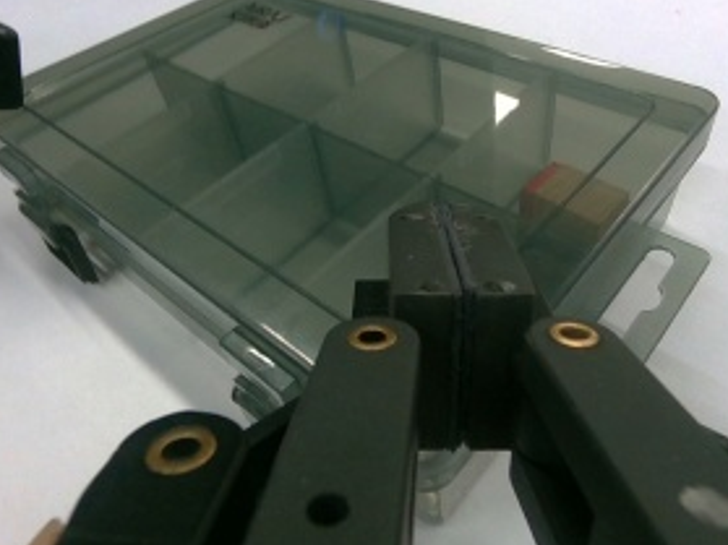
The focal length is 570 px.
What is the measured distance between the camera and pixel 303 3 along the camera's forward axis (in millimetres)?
231

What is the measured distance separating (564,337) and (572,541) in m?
0.025

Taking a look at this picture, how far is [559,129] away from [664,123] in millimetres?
28

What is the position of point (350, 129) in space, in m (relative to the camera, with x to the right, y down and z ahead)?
(-0.004, -0.048, 0.190)

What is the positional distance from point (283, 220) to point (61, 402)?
85 mm

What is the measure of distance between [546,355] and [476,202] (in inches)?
3.07

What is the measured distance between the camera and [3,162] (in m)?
0.197

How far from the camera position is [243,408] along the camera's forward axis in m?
0.122

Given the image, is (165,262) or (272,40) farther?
(272,40)

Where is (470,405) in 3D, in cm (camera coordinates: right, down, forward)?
(1.6, 2.0, 8.6)

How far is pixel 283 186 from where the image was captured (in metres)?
0.178

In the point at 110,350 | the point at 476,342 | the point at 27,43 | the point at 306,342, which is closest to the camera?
the point at 476,342

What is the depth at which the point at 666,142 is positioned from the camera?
0.142 metres

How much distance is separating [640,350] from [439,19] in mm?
143

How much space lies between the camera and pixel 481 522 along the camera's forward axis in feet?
0.426

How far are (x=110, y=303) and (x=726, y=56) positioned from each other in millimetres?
270

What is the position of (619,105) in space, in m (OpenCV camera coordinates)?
(0.076, -0.049, 0.162)

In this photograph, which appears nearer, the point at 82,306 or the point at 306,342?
the point at 306,342

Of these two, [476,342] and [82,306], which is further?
[82,306]

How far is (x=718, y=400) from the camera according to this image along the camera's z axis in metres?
0.139

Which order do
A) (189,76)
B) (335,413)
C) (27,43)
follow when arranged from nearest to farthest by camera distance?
(335,413) → (189,76) → (27,43)

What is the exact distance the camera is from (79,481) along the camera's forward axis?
0.153m

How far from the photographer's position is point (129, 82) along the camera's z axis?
22.6 centimetres
